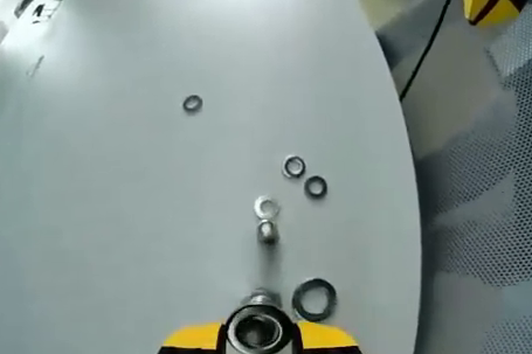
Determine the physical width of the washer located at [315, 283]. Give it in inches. 1.4 in
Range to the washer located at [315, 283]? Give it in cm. 18.6 cm
